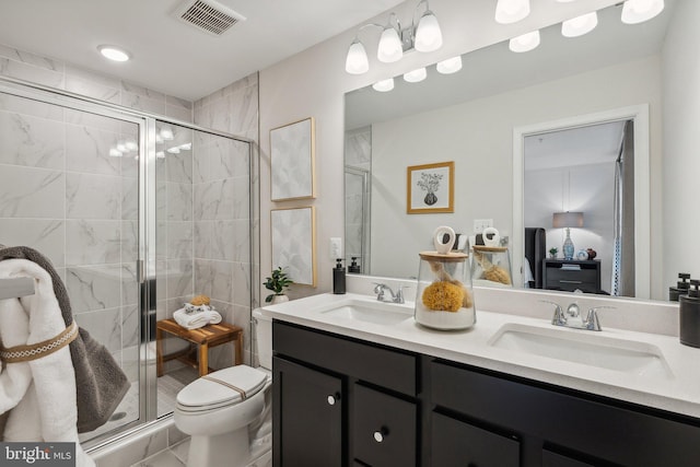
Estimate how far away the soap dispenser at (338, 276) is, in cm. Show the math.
Edges: (339, 257), (339, 294)
True size: about 19.5 cm
Size in the image = 294 - 257 = 37 px
Focal length: about 350 px
Distance from the camera = focal length * true size / size in the image = 350 * 19.5 / 37 = 184.5 cm
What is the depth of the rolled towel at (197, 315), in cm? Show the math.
Edges: (172, 316), (221, 316)
True size: about 32.1 cm
Size in the image = 221 - 172 = 49 px
Distance from the camera = focal length * true size / size in the image = 350 * 32.1 / 49 = 229.3 cm
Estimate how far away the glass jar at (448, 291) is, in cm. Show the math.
Edges: (450, 251), (450, 331)
True size: about 27.4 cm
Size in the image = 331 - 251 = 80 px
Distance from the camera = focal length * true size / size in the image = 350 * 27.4 / 80 = 119.9 cm
